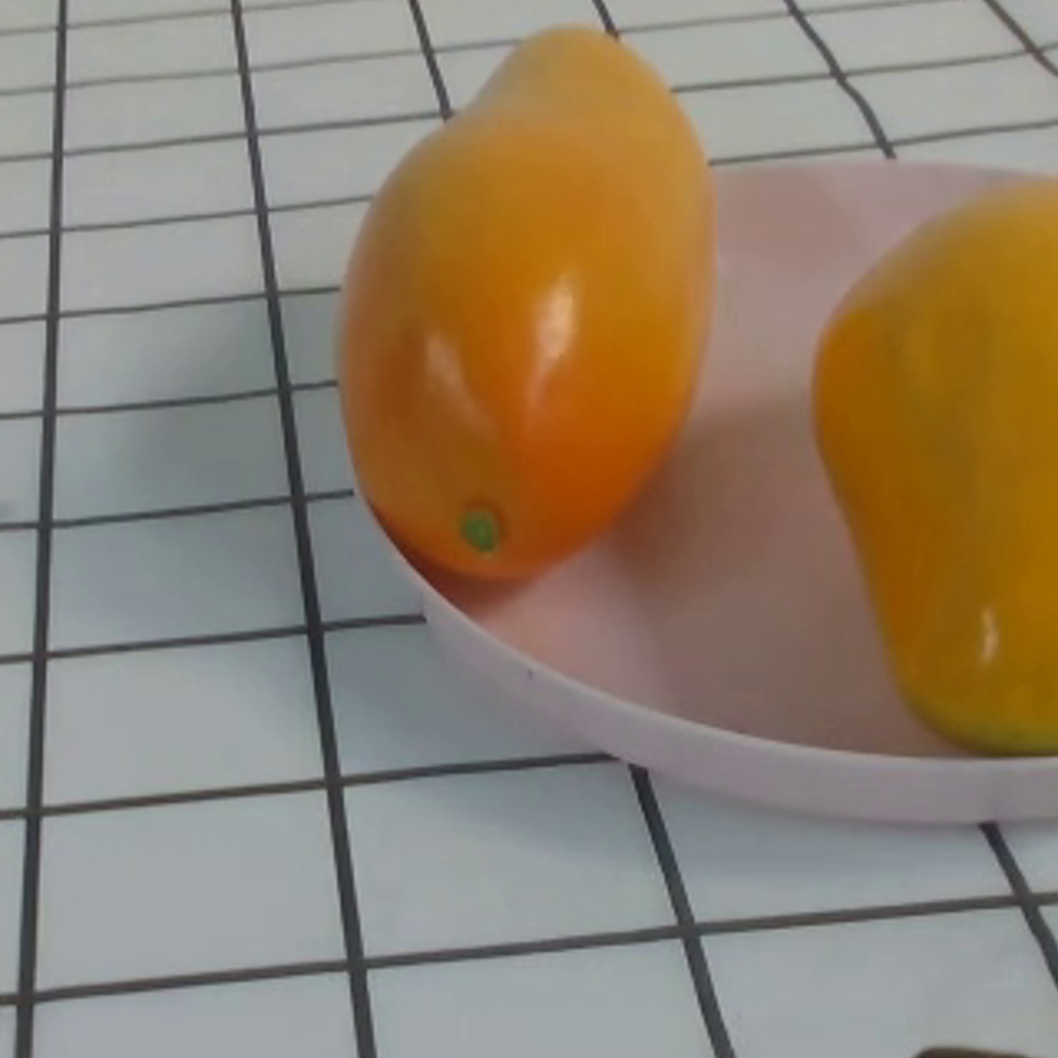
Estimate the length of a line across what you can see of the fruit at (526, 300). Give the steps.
Physical size ≈ 6.1 cm
Edge pixels: (352, 266), (705, 336)
Size in pixels = √((705 − 352)² + (336 − 266)²) = 360 px
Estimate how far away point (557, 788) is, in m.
0.31
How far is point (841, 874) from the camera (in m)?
0.29
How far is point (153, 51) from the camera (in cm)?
53.8
